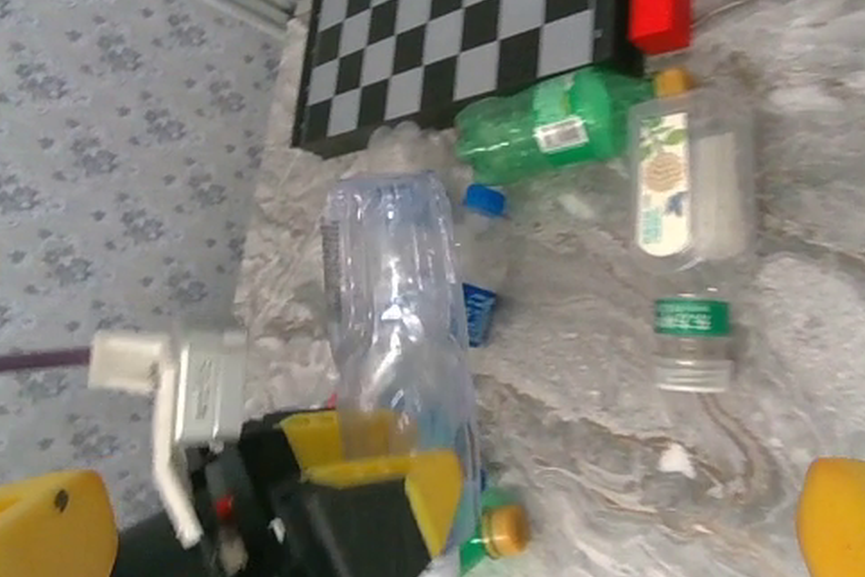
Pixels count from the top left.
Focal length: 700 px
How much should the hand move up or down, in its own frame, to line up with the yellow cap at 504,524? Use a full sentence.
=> For the arm to point straight at the yellow cap at 504,524, its up/down shift in the tool frame is 281 millimetres down.
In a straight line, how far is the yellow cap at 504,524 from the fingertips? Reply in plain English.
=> Straight-line range from the fingertips to the yellow cap at 504,524: 377 millimetres.
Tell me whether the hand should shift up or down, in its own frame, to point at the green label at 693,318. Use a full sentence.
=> For pointing at the green label at 693,318, the required vertical shift in gripper coordinates is down.
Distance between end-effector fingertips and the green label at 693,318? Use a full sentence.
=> The green label at 693,318 sits 307 millimetres from the gripper's fingertips.
